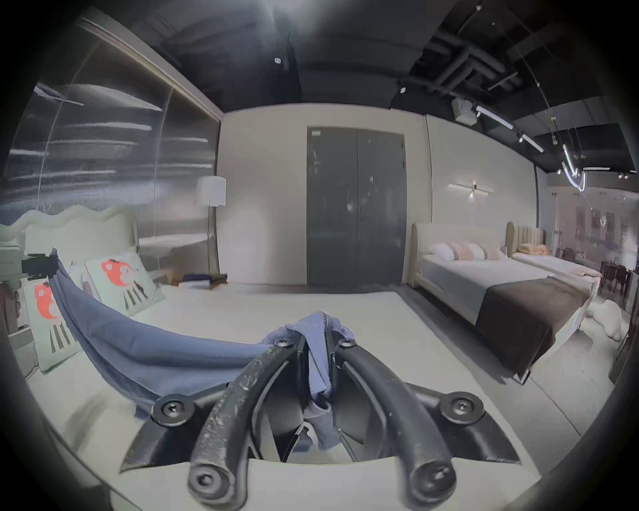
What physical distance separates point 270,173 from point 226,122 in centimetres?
124.9

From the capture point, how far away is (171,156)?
1444 mm

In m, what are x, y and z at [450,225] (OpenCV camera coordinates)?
(1.946, -0.454, 2.356)

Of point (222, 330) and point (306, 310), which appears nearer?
point (222, 330)

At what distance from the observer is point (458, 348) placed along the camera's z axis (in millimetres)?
1097

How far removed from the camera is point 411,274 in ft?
8.430

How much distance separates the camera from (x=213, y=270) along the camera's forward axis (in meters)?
2.490

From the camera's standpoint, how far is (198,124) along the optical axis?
1.761 meters

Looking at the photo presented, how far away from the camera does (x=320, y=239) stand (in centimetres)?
260.8

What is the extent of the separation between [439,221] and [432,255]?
661mm

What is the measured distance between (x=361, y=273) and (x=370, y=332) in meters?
2.040

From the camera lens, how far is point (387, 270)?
2689 mm

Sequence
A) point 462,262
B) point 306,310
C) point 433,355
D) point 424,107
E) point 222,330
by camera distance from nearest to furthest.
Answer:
1. point 433,355
2. point 222,330
3. point 306,310
4. point 462,262
5. point 424,107

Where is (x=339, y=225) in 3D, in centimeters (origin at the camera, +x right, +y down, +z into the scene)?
(27.5, -42.1, 257.0)

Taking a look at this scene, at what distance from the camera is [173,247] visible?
1.656 metres

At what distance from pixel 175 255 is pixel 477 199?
4.407 metres

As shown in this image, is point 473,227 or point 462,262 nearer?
point 462,262

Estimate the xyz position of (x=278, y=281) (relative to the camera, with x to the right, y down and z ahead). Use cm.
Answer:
(-59.4, 38.0, 271.5)

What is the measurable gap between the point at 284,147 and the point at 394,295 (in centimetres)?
238.7

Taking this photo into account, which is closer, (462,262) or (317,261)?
(462,262)

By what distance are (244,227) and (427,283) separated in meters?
2.599

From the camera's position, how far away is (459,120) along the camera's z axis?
214.7cm

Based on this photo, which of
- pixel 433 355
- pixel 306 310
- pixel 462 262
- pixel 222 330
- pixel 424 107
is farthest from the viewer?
pixel 424 107
